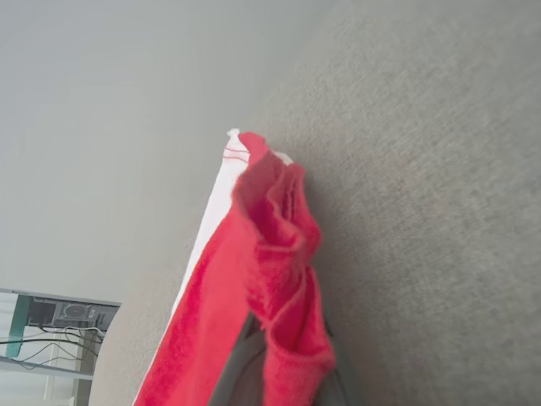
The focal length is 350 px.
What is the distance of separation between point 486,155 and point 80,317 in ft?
4.930

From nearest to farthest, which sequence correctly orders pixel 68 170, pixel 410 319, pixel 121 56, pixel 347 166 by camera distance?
pixel 410 319
pixel 347 166
pixel 121 56
pixel 68 170

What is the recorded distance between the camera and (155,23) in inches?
17.47

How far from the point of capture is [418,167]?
119 mm

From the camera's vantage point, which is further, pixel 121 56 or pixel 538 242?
pixel 121 56

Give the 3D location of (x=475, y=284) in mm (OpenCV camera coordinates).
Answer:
(54, 21, 89)

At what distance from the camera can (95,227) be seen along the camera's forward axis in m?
0.720

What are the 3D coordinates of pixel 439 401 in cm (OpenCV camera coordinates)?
(4.4, 5.2, 8.7)

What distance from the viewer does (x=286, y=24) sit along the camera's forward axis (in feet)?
1.500

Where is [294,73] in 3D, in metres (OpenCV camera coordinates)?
(0.016, -0.087, 0.242)

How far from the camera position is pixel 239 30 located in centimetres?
45.9

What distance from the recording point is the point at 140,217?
2.350 ft

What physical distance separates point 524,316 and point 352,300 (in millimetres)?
57

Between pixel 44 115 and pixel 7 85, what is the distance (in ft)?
0.188

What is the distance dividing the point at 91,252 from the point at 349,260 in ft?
2.532

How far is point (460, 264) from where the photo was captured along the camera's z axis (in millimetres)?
94

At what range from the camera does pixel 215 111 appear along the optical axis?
1.807 feet

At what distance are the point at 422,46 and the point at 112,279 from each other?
87.2cm

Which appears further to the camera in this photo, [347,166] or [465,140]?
[347,166]

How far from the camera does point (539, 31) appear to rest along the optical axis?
98mm

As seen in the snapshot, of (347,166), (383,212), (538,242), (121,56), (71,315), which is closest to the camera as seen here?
(538,242)

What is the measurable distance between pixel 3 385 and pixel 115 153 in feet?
6.476

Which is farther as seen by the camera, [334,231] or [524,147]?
[334,231]
